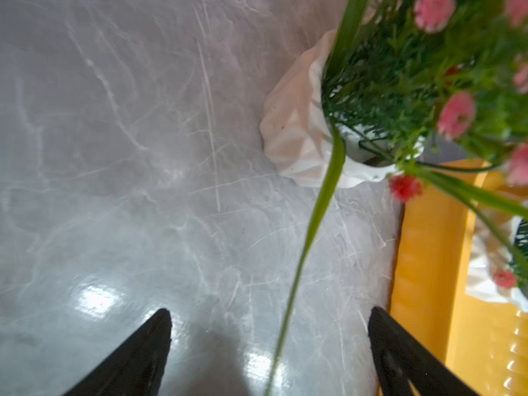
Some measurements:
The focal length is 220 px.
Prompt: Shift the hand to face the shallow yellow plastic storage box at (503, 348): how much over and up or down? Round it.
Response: 31 centimeters right; 21 centimeters down

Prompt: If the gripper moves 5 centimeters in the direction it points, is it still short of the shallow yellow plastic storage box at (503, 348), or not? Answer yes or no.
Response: yes

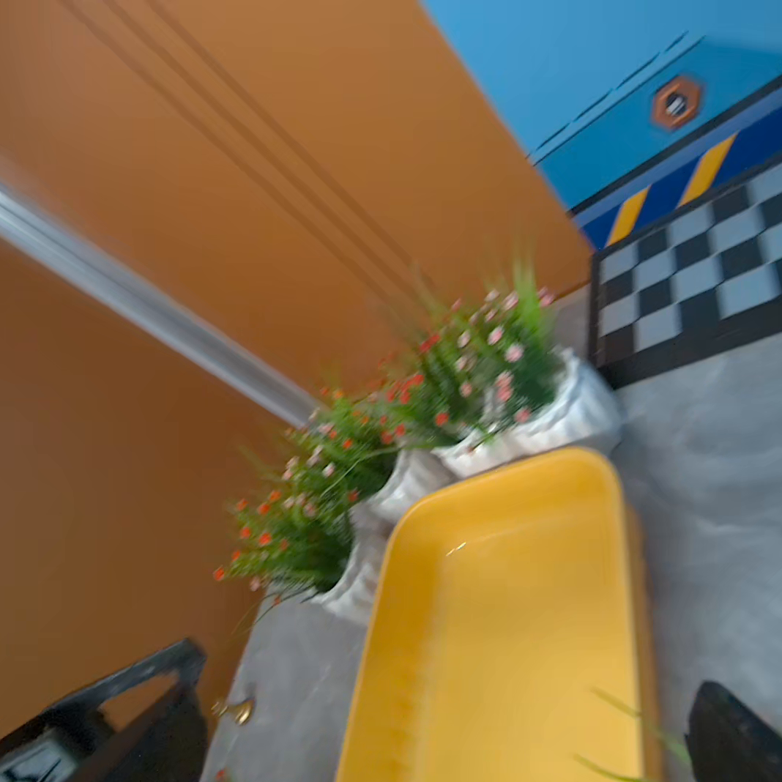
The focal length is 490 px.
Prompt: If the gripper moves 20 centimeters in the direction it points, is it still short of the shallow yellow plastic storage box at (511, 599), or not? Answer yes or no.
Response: yes

